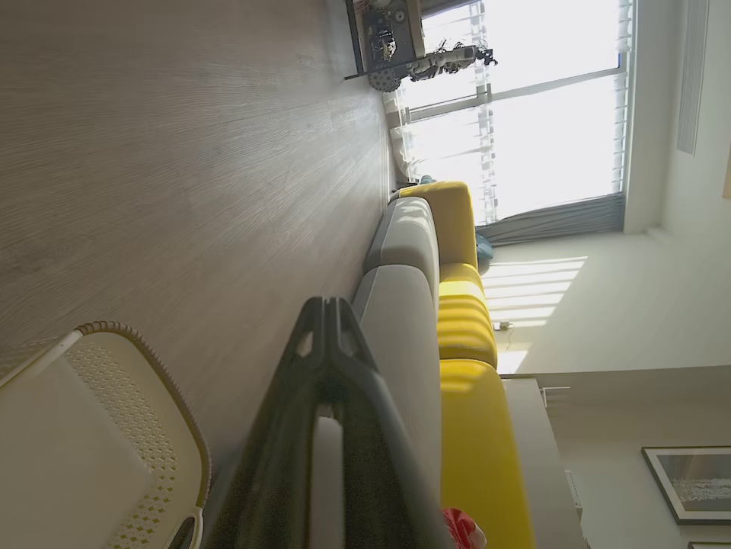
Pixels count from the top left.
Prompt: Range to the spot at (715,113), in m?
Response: 2.79 m

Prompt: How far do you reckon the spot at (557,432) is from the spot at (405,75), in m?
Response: 2.70 m

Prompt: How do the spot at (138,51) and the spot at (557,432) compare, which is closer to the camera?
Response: The spot at (138,51)

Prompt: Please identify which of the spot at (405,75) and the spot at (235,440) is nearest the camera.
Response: The spot at (235,440)

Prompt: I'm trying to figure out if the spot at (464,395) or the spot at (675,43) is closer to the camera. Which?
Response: The spot at (464,395)

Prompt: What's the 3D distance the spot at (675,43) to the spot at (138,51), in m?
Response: 4.04 m

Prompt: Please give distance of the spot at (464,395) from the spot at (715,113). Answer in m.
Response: 2.93 m

